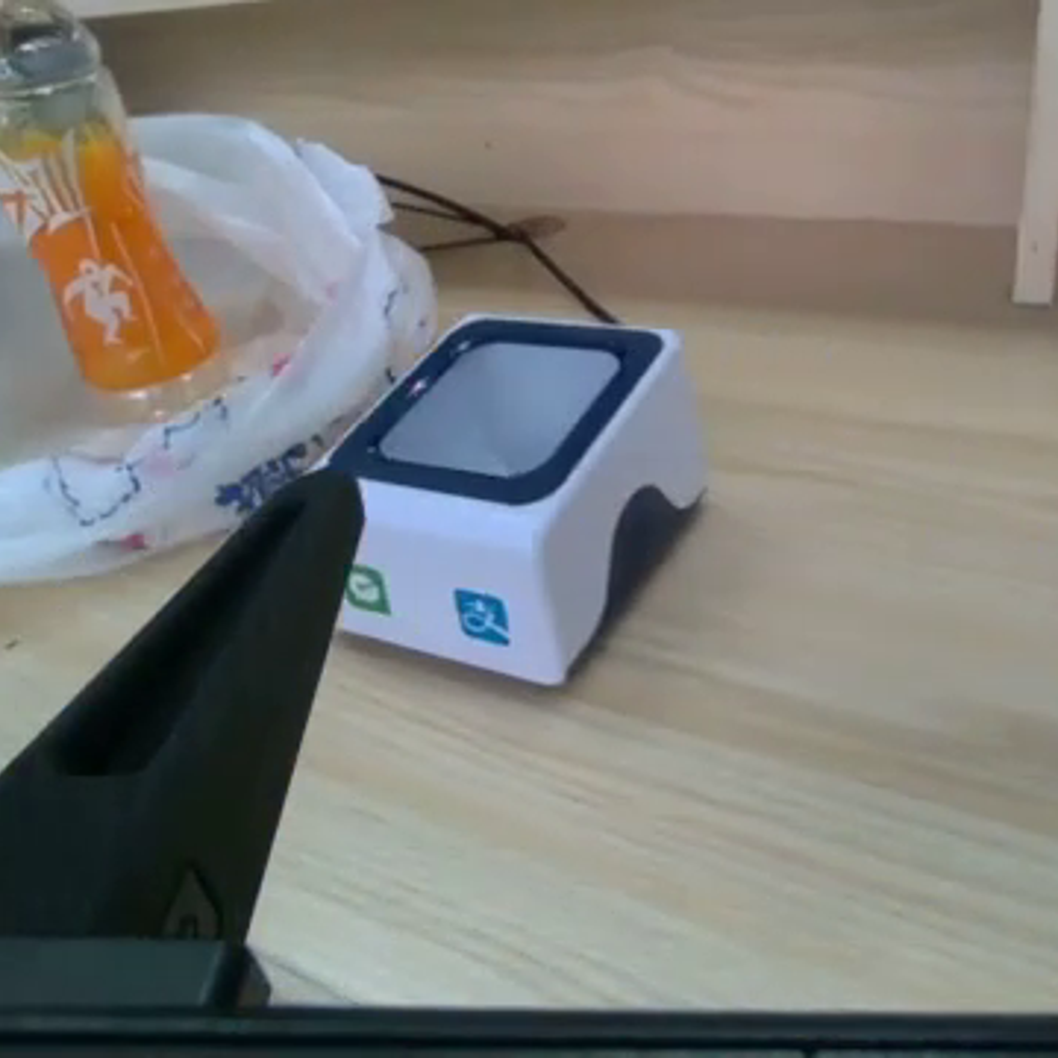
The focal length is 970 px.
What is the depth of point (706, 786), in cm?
27.1
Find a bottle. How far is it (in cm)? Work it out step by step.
Position in the image: (16, 72)
Edge pixels: (18, 227), (140, 163)
Size in pixels = sqrt((140 - 18)^2 + (227 - 163)^2) = 138 px
True size: about 6.3 cm
Depth = focal length * true size / size in pixels = 970 * 6.3 / 138 = 44.3 cm
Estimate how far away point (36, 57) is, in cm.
41.6
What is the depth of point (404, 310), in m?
0.463
